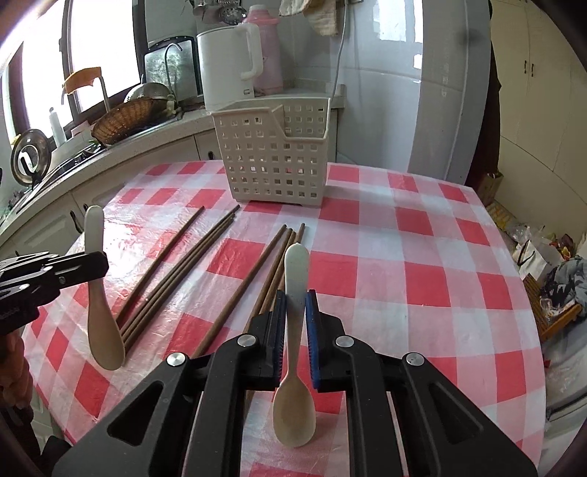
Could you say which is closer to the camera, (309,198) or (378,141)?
(309,198)

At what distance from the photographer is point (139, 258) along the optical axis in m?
0.27

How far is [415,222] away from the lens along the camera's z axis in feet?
0.99

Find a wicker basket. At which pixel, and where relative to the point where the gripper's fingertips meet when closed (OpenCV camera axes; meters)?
[125,119], offset (-0.483, -0.385, 0.305)

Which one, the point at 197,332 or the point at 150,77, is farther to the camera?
the point at 150,77

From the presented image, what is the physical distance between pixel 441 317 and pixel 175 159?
686mm

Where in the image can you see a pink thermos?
(266, 48)

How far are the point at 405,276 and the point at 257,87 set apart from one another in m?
0.74

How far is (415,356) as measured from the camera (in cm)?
6.6

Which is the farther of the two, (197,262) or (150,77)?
(150,77)

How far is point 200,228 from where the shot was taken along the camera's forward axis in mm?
311

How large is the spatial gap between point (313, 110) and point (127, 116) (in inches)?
21.50

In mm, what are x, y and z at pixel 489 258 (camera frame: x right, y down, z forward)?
(285, 24, 241)

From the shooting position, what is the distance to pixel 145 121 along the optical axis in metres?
0.52

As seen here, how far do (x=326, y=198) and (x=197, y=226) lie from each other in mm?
201

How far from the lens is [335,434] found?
12.9cm

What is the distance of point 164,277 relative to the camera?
241 mm

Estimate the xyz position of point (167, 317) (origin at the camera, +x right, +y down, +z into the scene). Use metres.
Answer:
(-0.138, 0.082, 0.208)

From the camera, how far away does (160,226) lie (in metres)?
0.32
